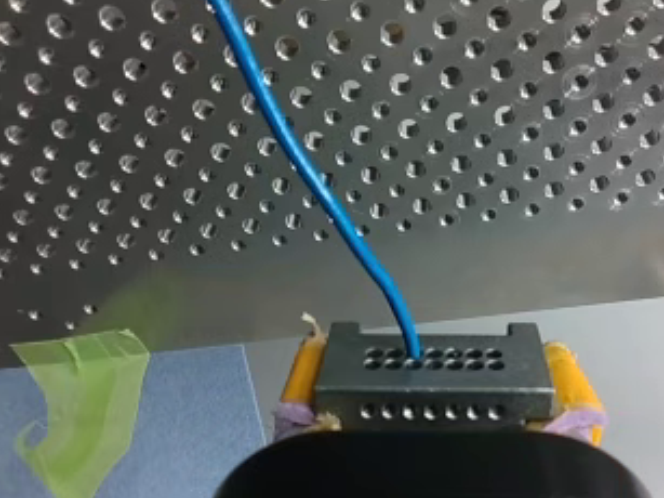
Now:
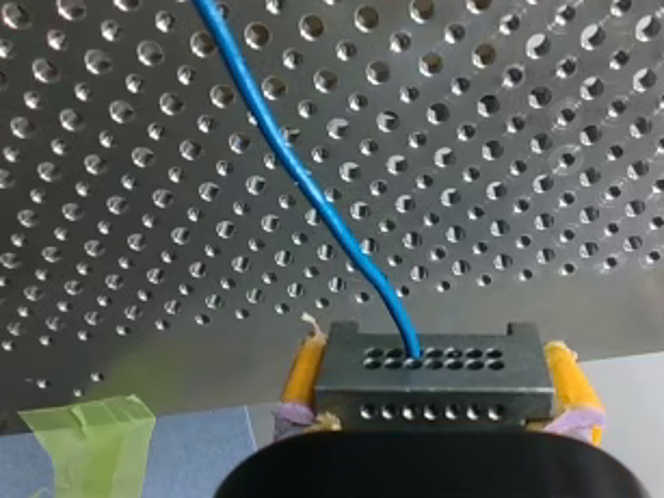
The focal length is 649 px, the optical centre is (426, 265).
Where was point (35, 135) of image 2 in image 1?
[22, 43]
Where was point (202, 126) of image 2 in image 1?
[196, 37]
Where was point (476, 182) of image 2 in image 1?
[484, 108]
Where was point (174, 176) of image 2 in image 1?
[167, 93]
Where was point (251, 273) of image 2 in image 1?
[248, 202]
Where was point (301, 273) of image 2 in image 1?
[300, 203]
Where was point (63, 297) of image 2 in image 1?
[54, 223]
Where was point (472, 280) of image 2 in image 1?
[477, 215]
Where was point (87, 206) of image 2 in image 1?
[77, 124]
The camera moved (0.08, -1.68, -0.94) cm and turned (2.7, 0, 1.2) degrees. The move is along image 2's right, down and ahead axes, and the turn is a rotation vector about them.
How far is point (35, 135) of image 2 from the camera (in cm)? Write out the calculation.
Match in image 1: (22, 43)
Lens distortion: small
With the camera's turn undone = (22, 43) rotated by (-2.7, 0, -1.2) degrees = (24, 85)
Disparity in y = 85 - 135 = -50 px
Pixels from centre = 85 - 265 = -180 px
Depth = (focal length * move down - pixels from centre * move ahead) / disparity = (649 * (-1.68) - (-180) * (-0.94)) / (-50) = (-1090.32 - 169.2) / (-50) = -1259.52 / (-50) = 25.2 cm
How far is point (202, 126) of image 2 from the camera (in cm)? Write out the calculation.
Match in image 1: (196, 37)
Lens distortion: small
With the camera's turn undone = (196, 37) rotated by (-2.7, 0, -1.2) degrees = (195, 76)
Disparity in y = 76 - 126 = -50 px
Pixels from centre = 76 - 265 = -189 px
Depth = (focal length * move down - pixels from centre * move ahead) / disparity = (649 * (-1.68) - (-189) * (-0.94)) / (-50) = (-1090.32 - 177.66) / (-50) = -1267.98 / (-50) = 25.4 cm
